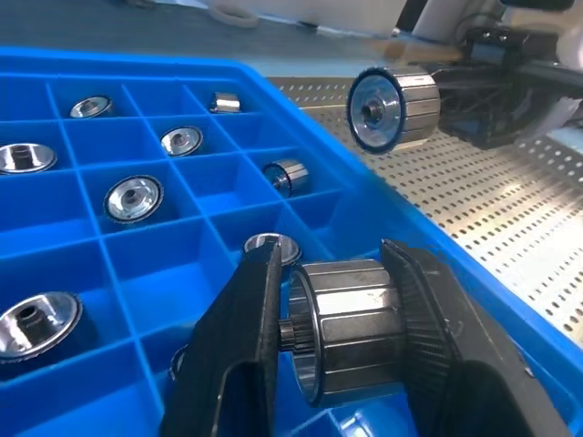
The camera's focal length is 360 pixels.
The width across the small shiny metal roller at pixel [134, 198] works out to 32 millimetres.
